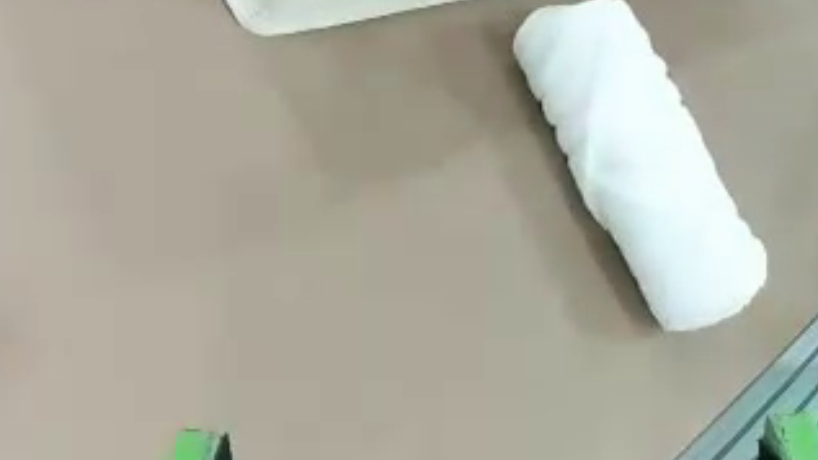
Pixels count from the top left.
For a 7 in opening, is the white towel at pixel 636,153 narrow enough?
Yes
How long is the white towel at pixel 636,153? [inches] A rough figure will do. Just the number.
8
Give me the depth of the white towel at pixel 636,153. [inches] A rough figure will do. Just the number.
21
